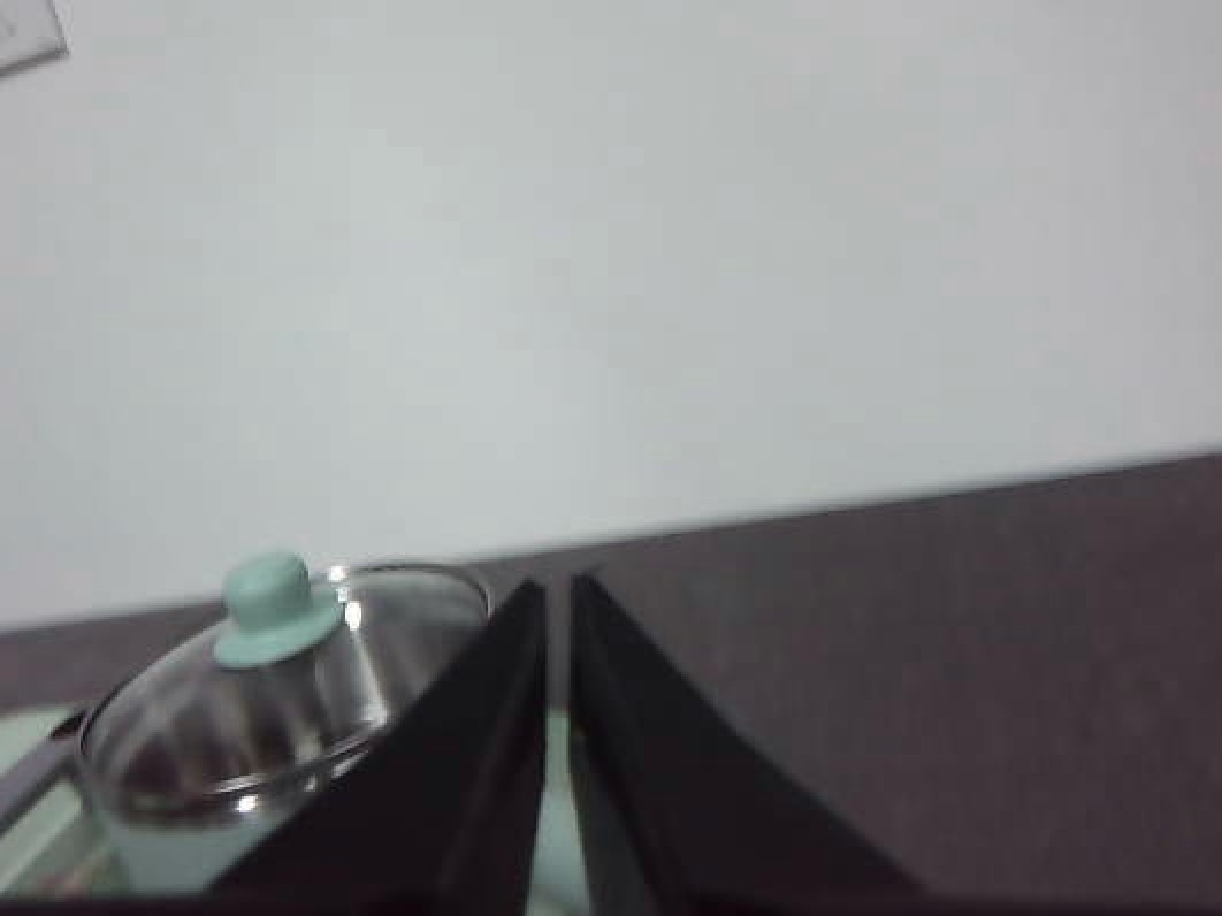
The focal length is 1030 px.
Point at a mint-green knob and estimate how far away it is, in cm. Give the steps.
Location: (281, 615)
Opposite edges: (249, 560), (286, 654)
Span in the image = √((286 - 249)² + (654 - 560)²) = 101 px
True span ≈ 3.7 cm
Depth = focal length · true span / span in the image = 1030 · 3.7 / 101 = 37.7 cm
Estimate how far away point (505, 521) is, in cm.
83.6
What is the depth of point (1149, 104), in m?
0.66
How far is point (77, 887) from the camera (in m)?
0.40
